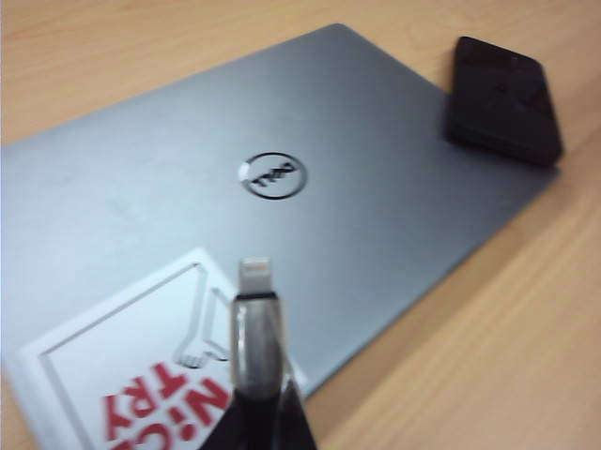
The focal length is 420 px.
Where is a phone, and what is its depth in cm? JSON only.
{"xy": [501, 112], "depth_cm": 30.9}
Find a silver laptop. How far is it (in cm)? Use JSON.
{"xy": [301, 154], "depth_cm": 27.7}
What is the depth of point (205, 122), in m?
0.286
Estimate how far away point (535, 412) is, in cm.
21.2
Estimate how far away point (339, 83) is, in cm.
32.7
